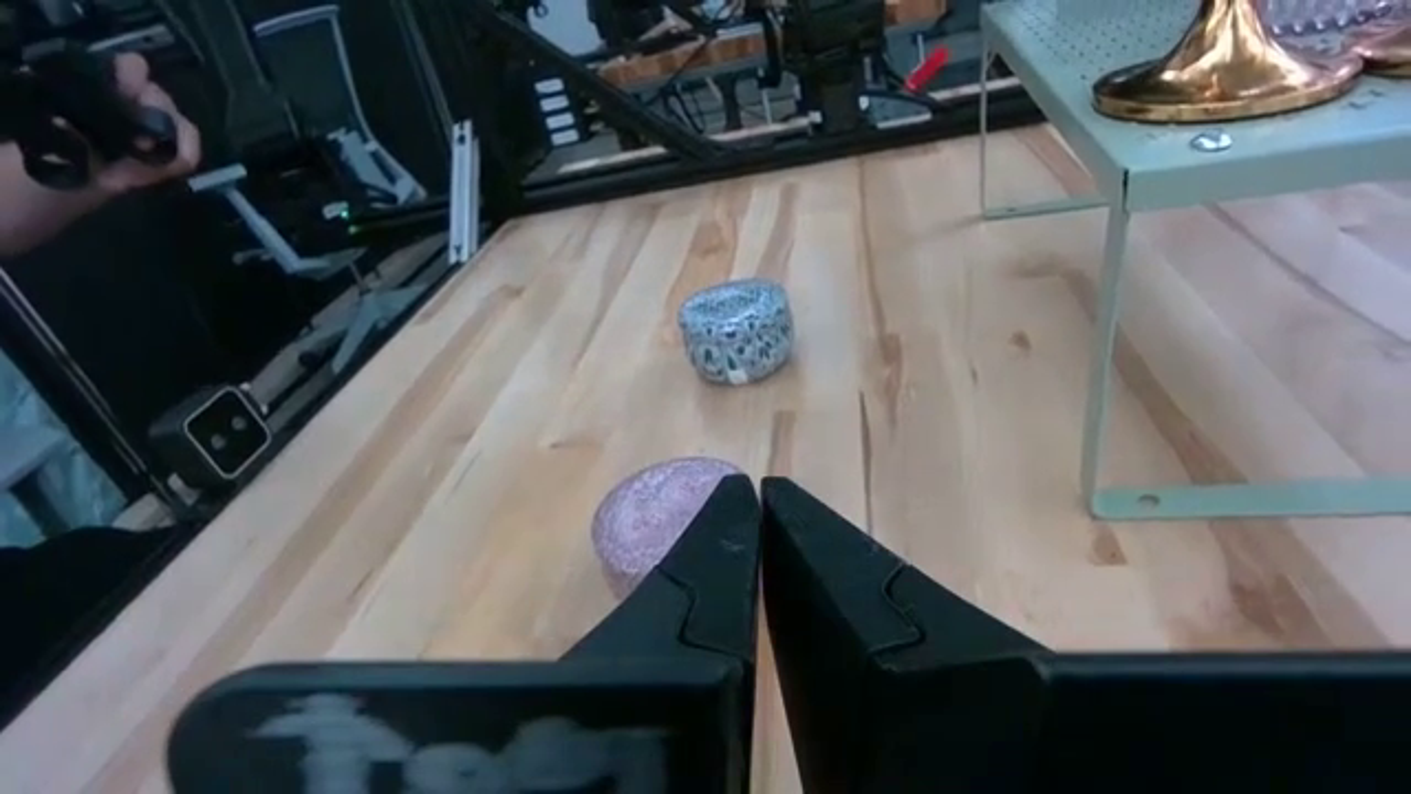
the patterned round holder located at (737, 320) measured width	5.7 cm
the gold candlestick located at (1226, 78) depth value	20.1 cm
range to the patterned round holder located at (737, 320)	37.2 cm
